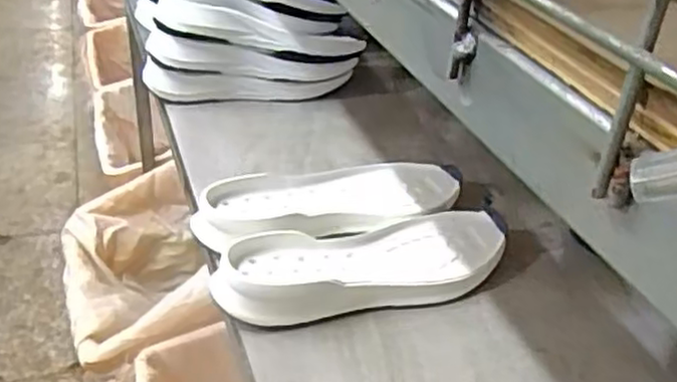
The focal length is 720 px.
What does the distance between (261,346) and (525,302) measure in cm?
25.7

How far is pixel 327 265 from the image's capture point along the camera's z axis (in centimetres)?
69.3

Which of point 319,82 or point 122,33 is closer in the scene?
point 319,82

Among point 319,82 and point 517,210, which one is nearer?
point 517,210

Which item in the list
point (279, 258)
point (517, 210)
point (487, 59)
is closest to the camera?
point (487, 59)

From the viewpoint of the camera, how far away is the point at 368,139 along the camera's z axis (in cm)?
97.2

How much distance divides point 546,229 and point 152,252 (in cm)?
102.5

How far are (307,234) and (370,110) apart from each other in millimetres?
372

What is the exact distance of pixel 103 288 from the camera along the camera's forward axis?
1.409 metres

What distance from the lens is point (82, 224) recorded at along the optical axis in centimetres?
153.1

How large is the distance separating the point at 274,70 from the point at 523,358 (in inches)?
20.88

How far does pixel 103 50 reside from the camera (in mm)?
2338

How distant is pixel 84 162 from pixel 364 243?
2.089 metres

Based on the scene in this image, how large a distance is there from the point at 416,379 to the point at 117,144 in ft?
4.775

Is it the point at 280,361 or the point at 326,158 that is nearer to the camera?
the point at 280,361

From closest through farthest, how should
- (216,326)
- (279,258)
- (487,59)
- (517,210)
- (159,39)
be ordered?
1. (487,59)
2. (279,258)
3. (517,210)
4. (159,39)
5. (216,326)

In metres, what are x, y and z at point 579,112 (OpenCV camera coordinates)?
(0.053, -0.017, 0.158)

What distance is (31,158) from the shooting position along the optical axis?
2647 mm

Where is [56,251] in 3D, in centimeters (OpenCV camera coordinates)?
(-84.2, 18.2, 215.8)

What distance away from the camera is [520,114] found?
18.1cm

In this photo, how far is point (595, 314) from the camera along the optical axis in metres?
0.700

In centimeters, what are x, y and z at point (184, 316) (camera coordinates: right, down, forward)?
(-25.7, 20.9, 120.5)

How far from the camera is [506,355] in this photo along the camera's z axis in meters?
0.629
